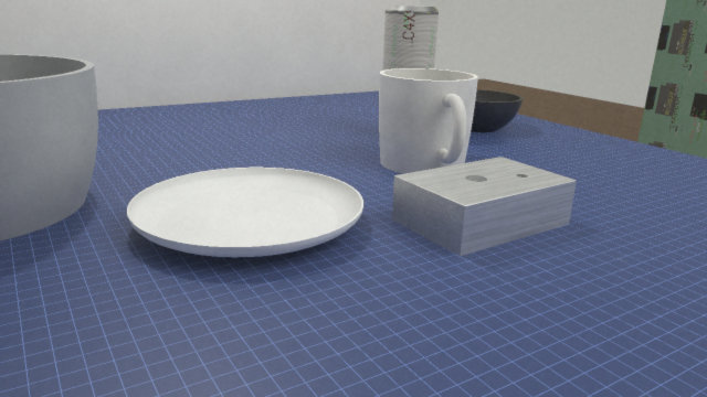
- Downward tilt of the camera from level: 20°
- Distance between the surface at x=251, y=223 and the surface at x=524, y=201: 0.169 metres
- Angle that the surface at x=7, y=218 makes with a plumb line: 18°
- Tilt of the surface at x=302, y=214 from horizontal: 0°
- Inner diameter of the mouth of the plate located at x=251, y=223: 0.143 metres
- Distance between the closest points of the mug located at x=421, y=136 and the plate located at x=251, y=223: 0.087 metres
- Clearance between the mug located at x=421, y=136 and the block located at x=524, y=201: 0.029 metres
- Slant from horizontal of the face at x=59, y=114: 88°
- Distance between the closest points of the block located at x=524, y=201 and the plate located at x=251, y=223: 0.021 metres
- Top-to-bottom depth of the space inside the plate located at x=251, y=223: 0.012 metres
